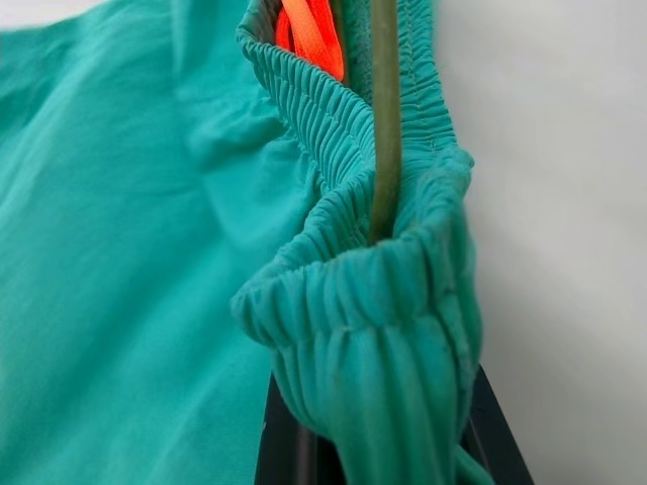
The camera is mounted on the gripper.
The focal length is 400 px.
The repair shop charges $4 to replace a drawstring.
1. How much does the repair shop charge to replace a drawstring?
The repair shop charges $4 to replace a drawstring.
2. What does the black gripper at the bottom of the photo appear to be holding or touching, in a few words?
Teal elasticated fabric
3. What's the depth to the spot at pixel 121,134 in mm?
178mm
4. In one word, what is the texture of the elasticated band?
Gathered
5. Which has the lower depth value, the spot at pixel 375,309 or the spot at pixel 511,74?
The spot at pixel 375,309
6. Is the gathered waistband at 344,112 farther from the camera than the spot at pixel 381,210? (Y/N)
Y
7. Relative to the camera, is the spot at pixel 564,70 farther off than the spot at pixel 446,334? (Y/N)
Y
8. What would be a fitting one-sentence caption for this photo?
A teal garment with a stretchy waistband and a bright orange cord lies on a pale surface.
